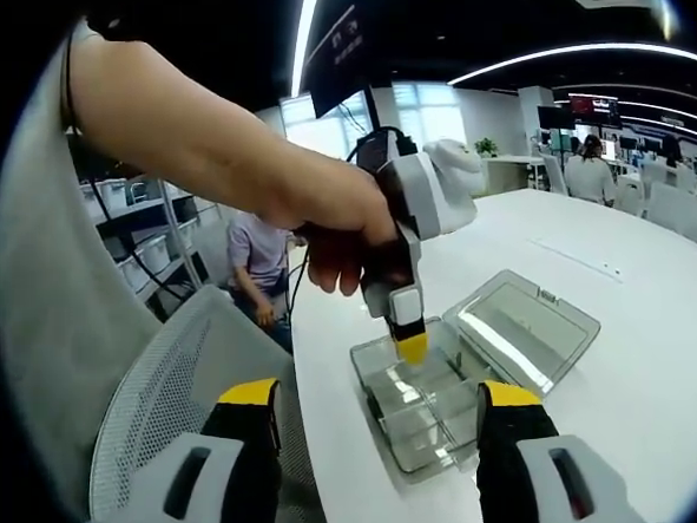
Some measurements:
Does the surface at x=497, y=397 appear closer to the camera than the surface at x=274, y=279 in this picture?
Yes.

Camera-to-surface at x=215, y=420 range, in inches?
2.7 inches.

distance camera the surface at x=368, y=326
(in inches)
15.0 inches.

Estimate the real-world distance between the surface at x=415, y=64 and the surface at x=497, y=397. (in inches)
193.1 inches.

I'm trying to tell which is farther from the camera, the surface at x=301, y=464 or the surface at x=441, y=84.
The surface at x=441, y=84.

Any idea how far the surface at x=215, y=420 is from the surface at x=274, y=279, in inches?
53.0 inches.

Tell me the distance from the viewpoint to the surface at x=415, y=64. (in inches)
128.7 inches.

